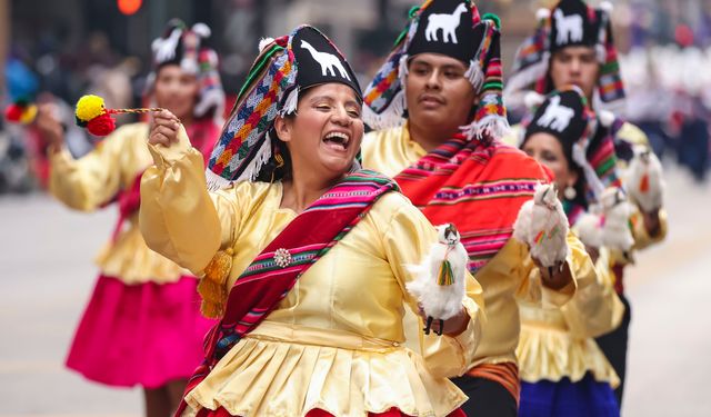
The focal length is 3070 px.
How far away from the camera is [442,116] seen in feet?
35.6

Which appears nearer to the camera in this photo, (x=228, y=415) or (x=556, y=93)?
(x=228, y=415)

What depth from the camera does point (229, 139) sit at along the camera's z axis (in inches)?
349

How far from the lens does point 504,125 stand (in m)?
10.6

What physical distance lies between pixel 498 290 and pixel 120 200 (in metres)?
5.52

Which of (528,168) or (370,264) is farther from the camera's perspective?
(528,168)

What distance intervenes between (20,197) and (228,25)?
2757 cm

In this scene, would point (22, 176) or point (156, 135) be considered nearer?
point (156, 135)

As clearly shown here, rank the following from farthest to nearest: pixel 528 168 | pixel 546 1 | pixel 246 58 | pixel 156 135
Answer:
pixel 246 58
pixel 546 1
pixel 528 168
pixel 156 135

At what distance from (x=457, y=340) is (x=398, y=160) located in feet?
9.55

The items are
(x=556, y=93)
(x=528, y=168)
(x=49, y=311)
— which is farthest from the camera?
(x=49, y=311)

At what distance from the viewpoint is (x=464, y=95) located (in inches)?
426

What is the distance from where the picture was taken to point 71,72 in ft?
163

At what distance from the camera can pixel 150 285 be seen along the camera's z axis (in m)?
15.0

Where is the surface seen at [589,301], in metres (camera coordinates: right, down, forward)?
(0.91, 0.36, 11.89)

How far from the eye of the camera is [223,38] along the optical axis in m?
66.4

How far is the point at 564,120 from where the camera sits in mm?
12461

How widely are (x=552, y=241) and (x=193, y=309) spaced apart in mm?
6120

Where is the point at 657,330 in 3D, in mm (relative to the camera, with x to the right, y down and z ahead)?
(2272, 921, 23109)

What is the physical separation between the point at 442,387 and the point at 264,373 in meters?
0.54

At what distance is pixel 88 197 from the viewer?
1503 cm

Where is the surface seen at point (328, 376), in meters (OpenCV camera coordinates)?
(-0.07, 0.44, 8.10)

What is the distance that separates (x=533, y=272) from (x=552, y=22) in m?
4.43
